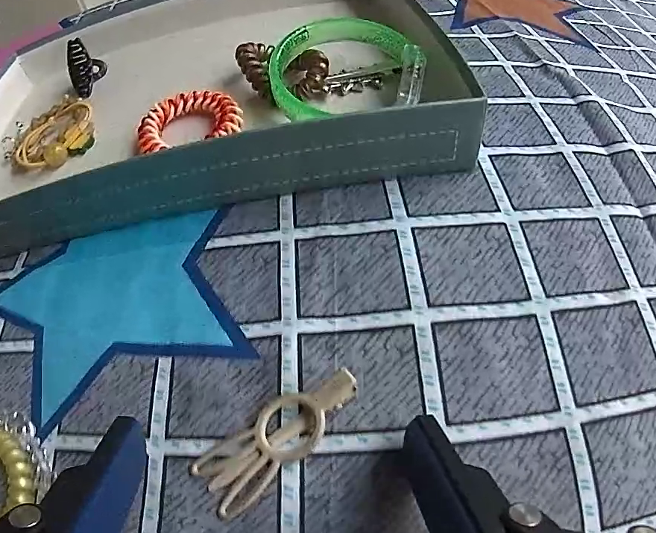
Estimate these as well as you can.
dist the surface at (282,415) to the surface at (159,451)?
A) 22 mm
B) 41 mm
B
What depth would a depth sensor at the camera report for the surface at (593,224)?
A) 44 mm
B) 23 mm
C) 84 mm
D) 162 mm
D
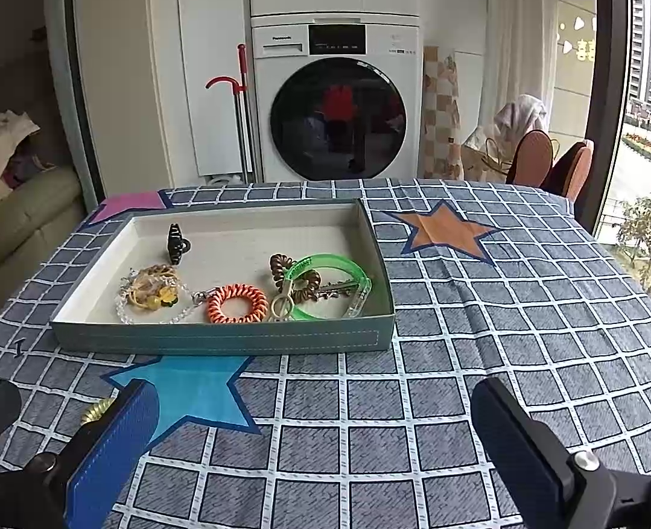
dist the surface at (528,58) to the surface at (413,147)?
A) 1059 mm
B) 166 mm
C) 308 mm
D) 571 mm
D
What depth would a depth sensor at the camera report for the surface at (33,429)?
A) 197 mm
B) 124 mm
A
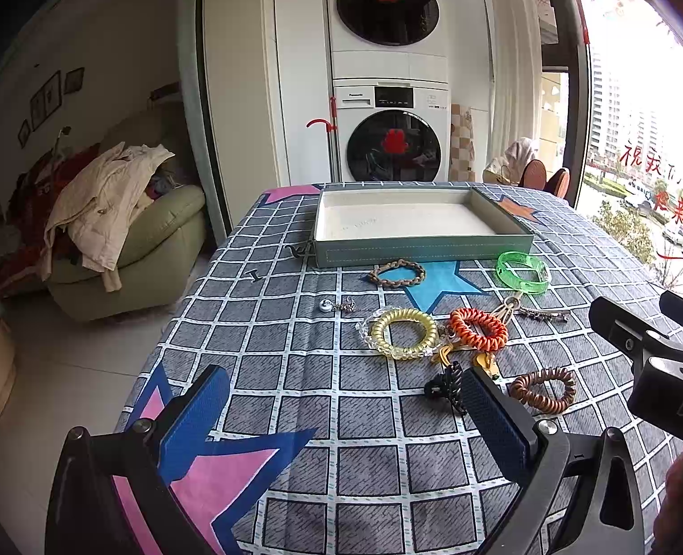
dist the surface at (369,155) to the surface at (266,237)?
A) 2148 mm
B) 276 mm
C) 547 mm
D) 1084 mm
D
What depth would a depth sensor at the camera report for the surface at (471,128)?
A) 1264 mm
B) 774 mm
A
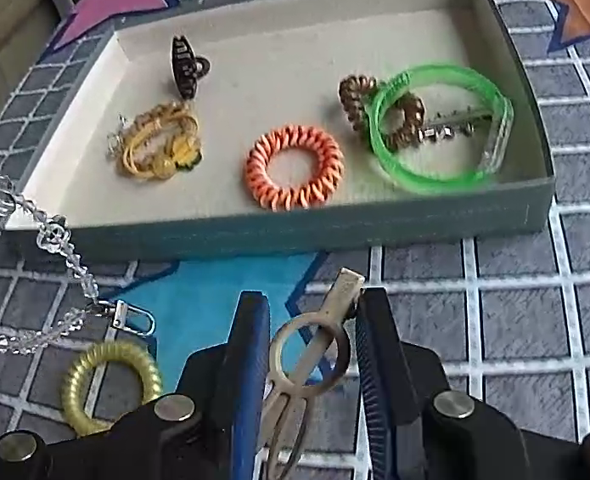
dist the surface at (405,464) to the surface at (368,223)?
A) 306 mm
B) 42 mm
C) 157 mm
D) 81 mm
C
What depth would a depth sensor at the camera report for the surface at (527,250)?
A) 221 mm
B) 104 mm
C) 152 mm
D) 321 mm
A
